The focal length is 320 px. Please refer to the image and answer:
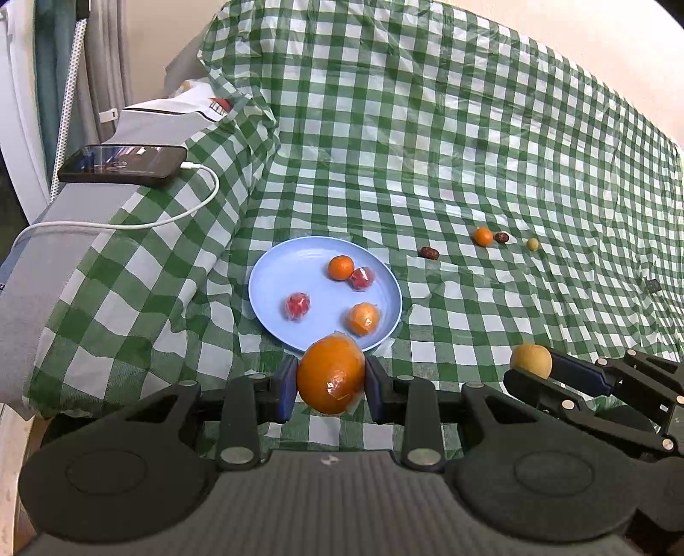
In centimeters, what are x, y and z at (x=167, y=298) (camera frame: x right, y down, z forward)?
(-14.6, 1.2, 25.7)

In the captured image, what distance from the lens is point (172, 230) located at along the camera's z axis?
0.302m

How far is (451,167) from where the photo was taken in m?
0.660

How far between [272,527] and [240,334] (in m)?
0.328

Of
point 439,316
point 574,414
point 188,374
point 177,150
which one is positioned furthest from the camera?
point 439,316

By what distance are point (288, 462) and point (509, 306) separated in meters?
0.505

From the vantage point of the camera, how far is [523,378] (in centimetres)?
14.8

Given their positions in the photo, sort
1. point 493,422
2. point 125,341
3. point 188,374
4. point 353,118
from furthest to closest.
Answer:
point 353,118 → point 188,374 → point 125,341 → point 493,422

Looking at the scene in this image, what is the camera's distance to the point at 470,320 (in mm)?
435

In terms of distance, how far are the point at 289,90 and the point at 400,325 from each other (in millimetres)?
513

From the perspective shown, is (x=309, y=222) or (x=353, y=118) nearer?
(x=309, y=222)

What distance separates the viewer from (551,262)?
560mm

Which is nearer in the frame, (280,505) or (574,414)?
(280,505)

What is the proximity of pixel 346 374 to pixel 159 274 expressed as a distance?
8.78 inches

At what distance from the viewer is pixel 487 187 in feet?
2.188

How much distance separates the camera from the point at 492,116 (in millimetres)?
606

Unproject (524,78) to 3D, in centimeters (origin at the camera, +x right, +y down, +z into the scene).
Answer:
(46.7, -50.1, 54.3)

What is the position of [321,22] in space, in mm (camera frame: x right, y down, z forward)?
(-21, -550, 501)

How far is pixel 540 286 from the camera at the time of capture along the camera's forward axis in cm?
50.7

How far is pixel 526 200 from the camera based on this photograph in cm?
66.3

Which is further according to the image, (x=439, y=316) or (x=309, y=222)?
(x=309, y=222)

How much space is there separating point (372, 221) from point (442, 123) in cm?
31.3

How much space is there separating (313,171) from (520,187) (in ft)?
1.666
